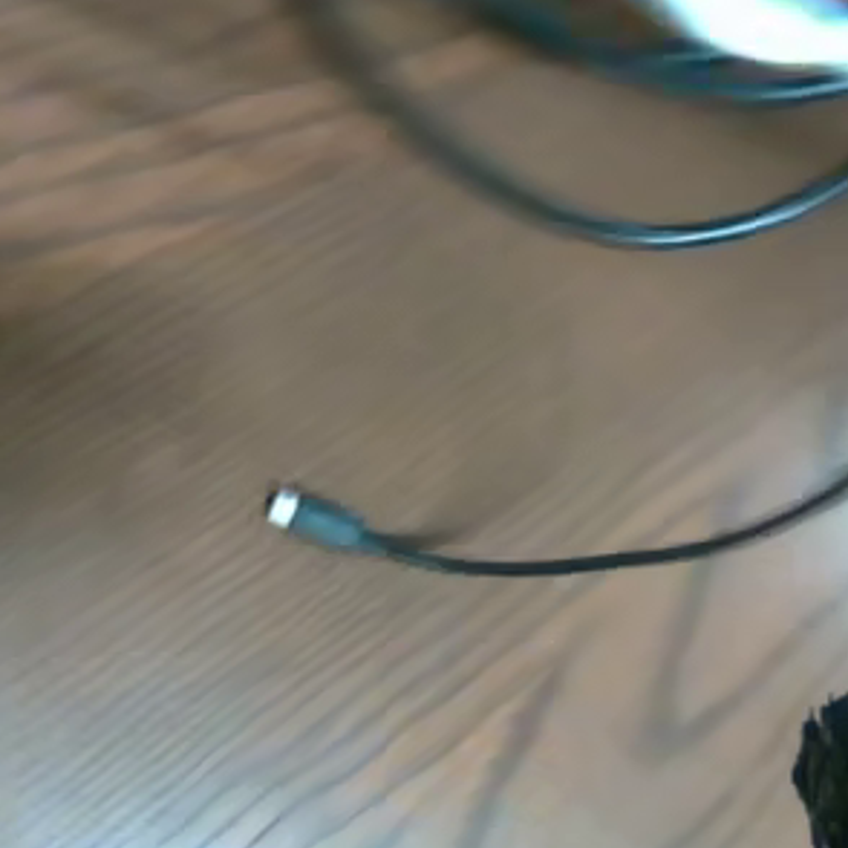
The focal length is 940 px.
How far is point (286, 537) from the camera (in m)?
0.28
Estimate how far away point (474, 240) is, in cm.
33.6
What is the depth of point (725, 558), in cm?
35.2
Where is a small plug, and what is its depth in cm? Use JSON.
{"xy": [301, 514], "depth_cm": 28.1}
